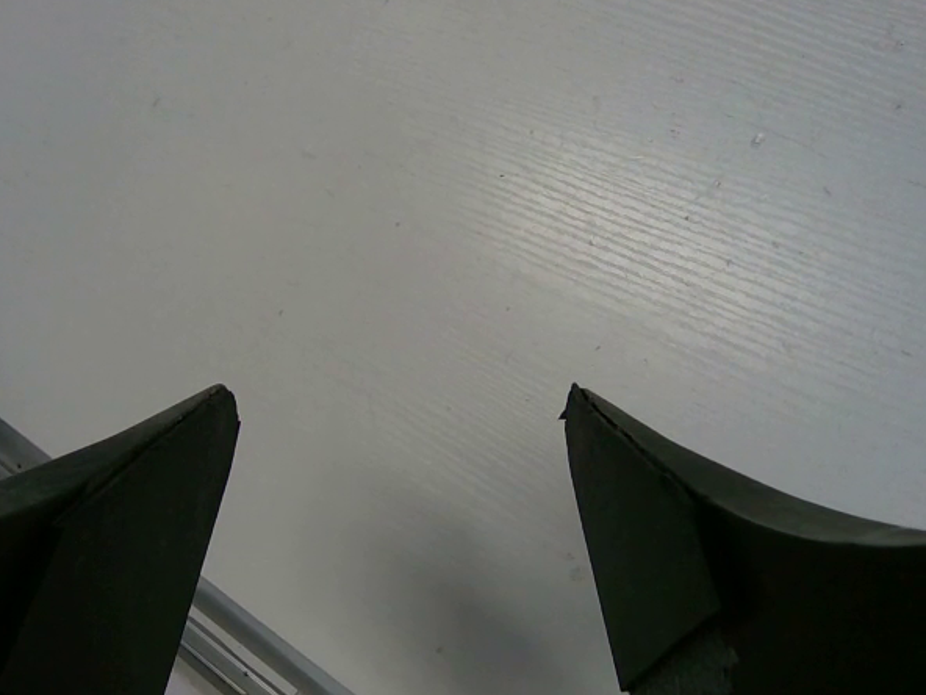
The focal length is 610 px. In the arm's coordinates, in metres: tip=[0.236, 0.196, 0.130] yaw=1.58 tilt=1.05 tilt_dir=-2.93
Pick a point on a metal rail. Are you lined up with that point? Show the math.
Metal rail: at (19, 457)
Spot straight below the gripper: (500, 406)
Offset right in the picture ≈ -0.277 m
Offset up in the picture ≈ -0.031 m
Picture right, in the arm's axes = (cos(yaw), sin(yaw)) = (cos(1.58), sin(1.58)) = (-0.009, 1.000)
Picture up, in the arm's axes = (-sin(yaw), cos(yaw)) = (-1.000, -0.009)
Move = offset right · picture right + offset up · picture up = -0.277 · (-0.009, 1.000) + (-0.031) · (-1.000, -0.009) = (0.033, -0.277) m
Target = tip + move = (0.236, 0.196) + (0.033, -0.277) = (0.269, -0.081) m
Length of the move = √(0.033² + (-0.277)²) = 0.279 m
Lined up (within 0.02 m)? 0.279 ≥ 0.02, so no
